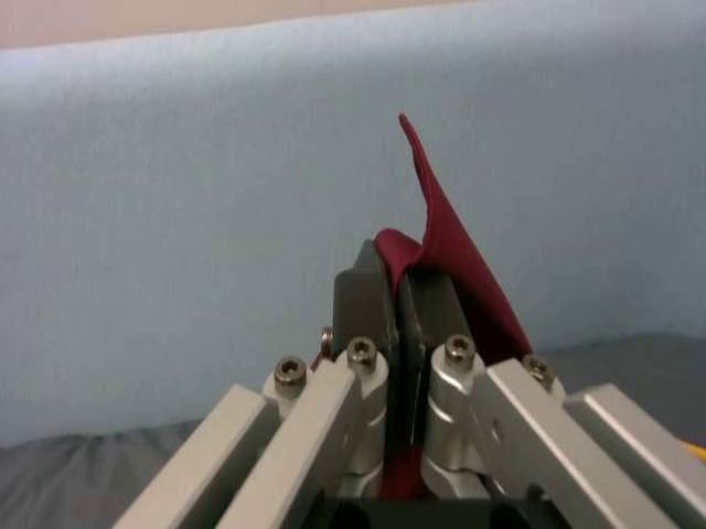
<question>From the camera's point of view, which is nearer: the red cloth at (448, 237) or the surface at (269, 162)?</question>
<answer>That would be the red cloth at (448, 237).</answer>
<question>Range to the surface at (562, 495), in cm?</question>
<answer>The camera is 6.1 centimeters from the surface at (562, 495).</answer>
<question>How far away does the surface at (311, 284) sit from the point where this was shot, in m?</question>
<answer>The camera is 0.489 meters from the surface at (311, 284).</answer>
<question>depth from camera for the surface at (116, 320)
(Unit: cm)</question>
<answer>Its depth is about 47.5 centimeters.</answer>
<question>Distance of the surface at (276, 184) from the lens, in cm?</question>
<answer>It's roughly 44.3 centimeters from the lens.</answer>
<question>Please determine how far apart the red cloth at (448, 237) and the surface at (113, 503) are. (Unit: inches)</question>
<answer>About 18.3 inches.</answer>
